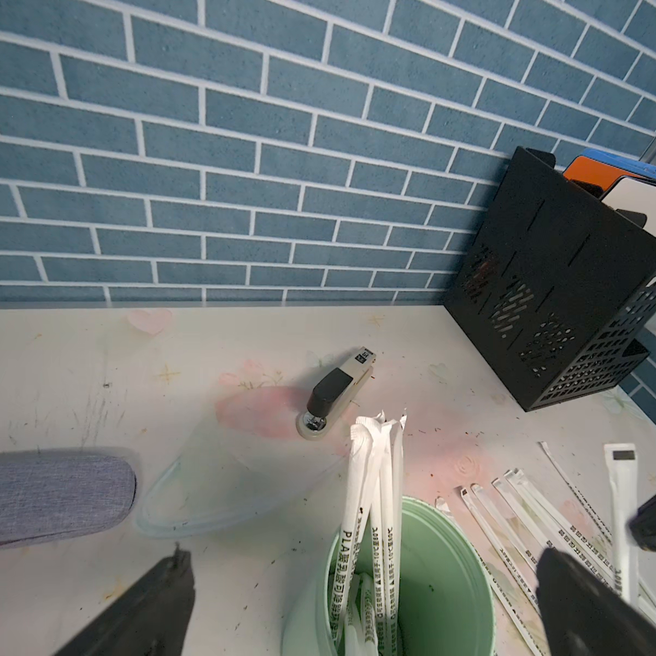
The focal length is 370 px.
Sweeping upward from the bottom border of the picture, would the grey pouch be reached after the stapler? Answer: no
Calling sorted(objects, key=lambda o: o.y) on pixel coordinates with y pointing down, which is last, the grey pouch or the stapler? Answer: the grey pouch
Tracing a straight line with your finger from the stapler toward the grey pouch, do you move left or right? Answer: left
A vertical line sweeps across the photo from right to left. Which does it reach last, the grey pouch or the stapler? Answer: the grey pouch
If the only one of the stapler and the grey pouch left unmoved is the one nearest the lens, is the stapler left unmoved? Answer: no
